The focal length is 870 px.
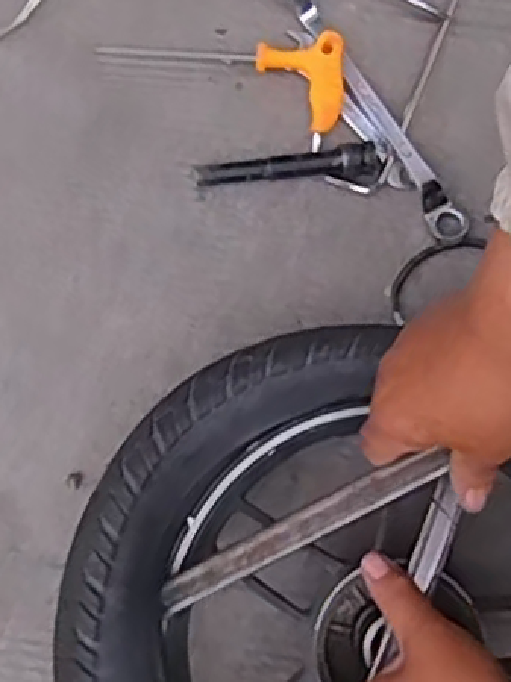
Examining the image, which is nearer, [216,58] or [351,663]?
[351,663]

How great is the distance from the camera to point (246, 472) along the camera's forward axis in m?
0.510

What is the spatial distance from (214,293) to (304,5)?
0.702ft

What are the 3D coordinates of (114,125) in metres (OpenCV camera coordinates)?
(-0.098, -0.150, 0.591)

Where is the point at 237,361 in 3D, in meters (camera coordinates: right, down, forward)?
(-0.011, 0.011, 0.507)

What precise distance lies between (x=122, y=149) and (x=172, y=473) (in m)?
0.232

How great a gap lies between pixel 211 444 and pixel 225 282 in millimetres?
125

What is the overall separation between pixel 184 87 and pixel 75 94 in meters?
0.076

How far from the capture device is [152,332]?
1.885ft

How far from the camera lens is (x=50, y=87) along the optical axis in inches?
23.08

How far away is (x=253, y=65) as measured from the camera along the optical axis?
1.939 ft

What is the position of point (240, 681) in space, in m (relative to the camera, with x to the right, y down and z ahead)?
(-0.010, 0.207, 0.563)

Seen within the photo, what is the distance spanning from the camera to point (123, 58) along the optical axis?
0.595 meters

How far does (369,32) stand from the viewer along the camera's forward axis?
60.2 cm

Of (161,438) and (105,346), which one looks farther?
(105,346)

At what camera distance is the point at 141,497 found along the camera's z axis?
1.577 feet

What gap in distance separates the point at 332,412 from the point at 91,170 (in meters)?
0.235

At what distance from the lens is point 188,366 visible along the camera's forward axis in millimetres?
575

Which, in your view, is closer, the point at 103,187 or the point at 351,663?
the point at 351,663

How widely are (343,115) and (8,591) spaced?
37.8 centimetres

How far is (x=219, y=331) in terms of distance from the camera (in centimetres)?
57.8
